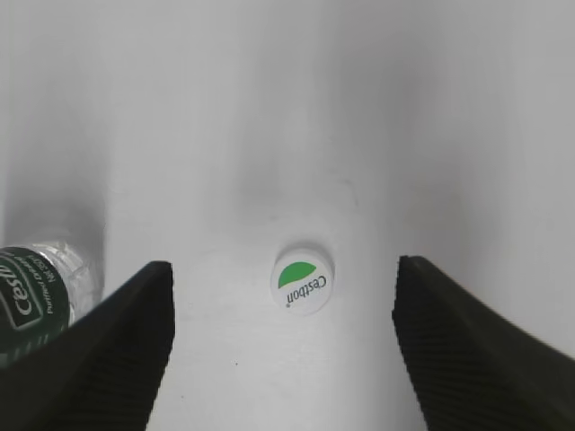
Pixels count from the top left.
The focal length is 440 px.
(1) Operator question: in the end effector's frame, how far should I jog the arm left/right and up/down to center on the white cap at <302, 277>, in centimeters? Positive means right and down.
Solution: 0.9, 4.2
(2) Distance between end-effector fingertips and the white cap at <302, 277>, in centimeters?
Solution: 8.0
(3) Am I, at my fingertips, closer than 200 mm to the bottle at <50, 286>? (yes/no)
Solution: Yes
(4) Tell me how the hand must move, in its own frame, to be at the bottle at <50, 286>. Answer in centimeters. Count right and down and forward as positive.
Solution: -10.0, 4.0, 6.1
